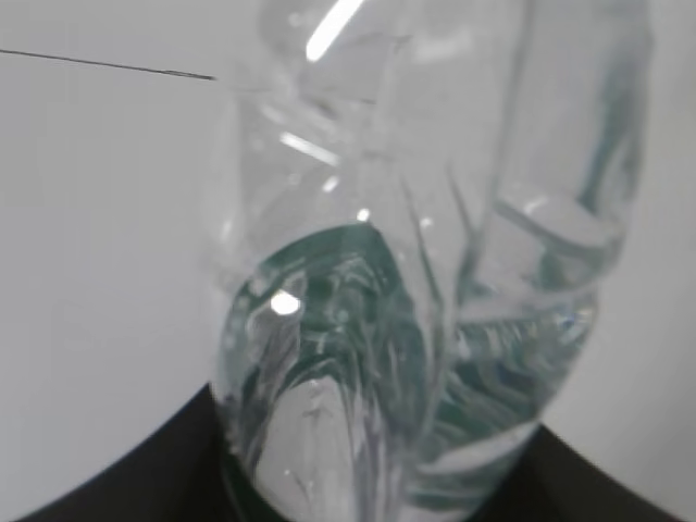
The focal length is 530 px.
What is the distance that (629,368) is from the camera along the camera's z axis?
21.8 centimetres

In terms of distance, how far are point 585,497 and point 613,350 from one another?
0.18 meters

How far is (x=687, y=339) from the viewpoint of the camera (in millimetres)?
188

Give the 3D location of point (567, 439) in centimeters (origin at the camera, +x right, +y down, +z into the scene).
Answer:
(10.4, 9.3, 25.6)

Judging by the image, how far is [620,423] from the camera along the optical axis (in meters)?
0.22

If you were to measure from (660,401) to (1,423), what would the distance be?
32.9 cm

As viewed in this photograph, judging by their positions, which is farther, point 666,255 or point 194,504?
point 666,255

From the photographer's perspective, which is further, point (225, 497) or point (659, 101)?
point (659, 101)

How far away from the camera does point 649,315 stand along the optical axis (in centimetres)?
20.9

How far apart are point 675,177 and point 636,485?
0.12 metres

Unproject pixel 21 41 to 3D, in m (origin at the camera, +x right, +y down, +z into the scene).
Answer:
(-0.182, -0.112, 0.300)

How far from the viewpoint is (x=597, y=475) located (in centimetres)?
7.8

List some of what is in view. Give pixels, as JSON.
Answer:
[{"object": "clear bottle", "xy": [413, 272]}]

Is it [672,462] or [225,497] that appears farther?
[672,462]

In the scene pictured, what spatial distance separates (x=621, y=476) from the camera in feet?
0.70

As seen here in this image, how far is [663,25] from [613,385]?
150mm

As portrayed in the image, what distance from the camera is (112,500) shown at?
0.07 meters

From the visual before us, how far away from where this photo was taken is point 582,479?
76 millimetres
